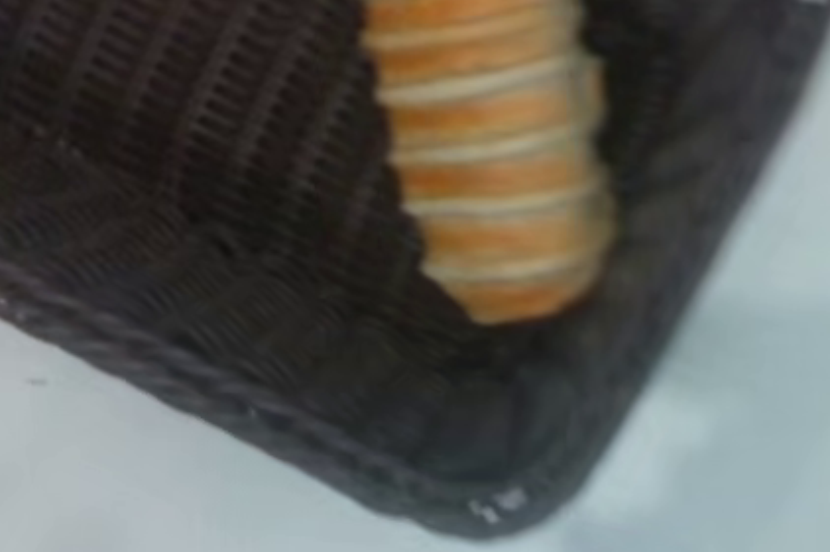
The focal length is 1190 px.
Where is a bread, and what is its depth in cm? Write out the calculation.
Location: (490, 81)
Edges: (390, 117), (599, 68)
Size in pixels = √((599 − 390)² + (117 − 68)²) = 215 px
Actual size ≈ 6.3 cm
Depth = focal length × actual size / size in pixels = 1190 × 6.3 / 215 = 34.9 cm
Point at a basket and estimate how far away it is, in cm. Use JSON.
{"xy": [166, 185], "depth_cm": 40.8}
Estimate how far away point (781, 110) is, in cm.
31.2
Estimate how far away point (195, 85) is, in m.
0.41
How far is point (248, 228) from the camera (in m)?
0.41
